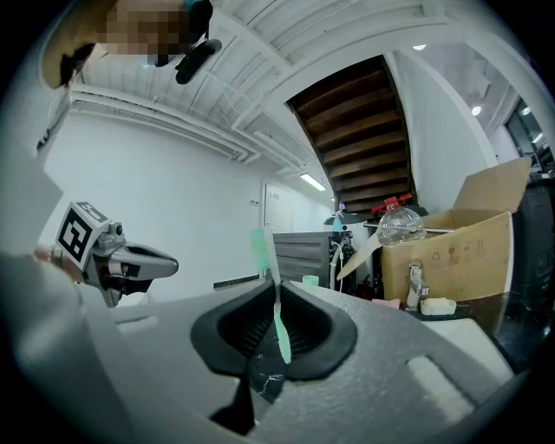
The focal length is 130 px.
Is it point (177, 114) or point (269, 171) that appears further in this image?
point (269, 171)

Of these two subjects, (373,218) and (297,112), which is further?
(373,218)

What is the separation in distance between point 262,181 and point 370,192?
2.018 metres

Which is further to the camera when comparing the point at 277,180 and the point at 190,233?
the point at 277,180

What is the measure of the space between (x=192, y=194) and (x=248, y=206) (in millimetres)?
970

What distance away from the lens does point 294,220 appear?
327.0cm

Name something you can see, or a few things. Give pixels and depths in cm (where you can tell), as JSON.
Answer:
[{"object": "cardboard box", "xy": [469, 252]}, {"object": "toothbrush", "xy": [277, 321]}, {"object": "plastic bottle", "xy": [399, 227], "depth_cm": 47.3}]

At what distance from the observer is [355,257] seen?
0.623 m

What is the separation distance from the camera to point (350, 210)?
2181 millimetres

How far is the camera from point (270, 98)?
1.162 metres

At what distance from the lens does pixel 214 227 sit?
73.39 inches

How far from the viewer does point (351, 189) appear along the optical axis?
1.997 metres

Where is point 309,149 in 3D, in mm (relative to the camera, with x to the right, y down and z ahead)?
(534, -1191, 2083)

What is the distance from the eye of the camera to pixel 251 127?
183.6 centimetres

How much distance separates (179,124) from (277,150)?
1550 millimetres

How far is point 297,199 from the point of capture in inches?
136.09

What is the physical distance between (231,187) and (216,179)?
280 mm

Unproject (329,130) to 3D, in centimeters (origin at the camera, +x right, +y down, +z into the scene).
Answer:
(68.8, -117.0, 148.5)
